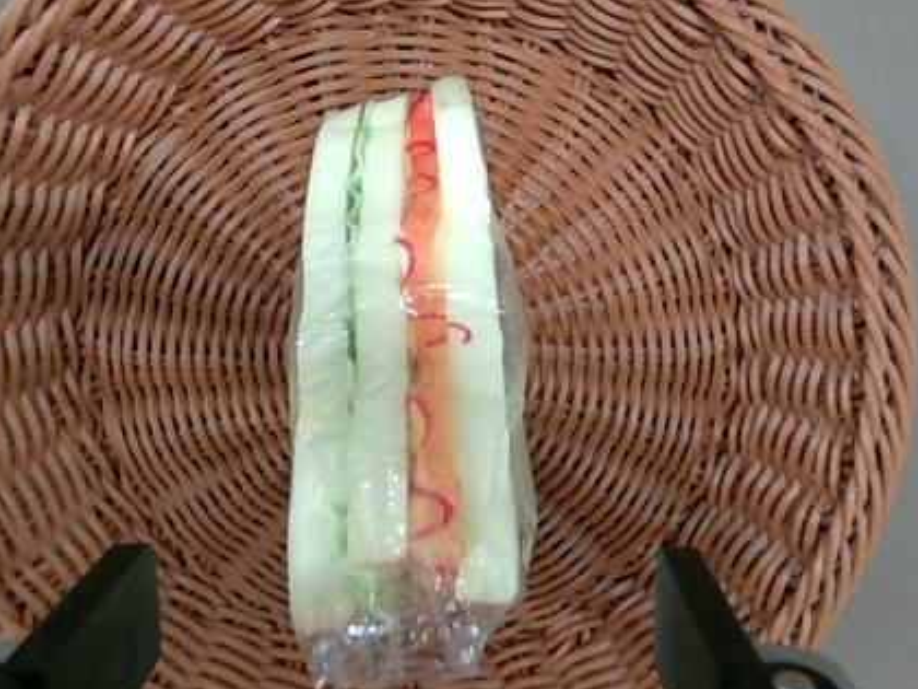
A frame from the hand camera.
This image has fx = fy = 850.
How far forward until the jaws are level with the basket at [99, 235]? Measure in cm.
12.5
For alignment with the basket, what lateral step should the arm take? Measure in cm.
left 11.1
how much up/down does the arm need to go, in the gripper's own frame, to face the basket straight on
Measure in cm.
up 5.0
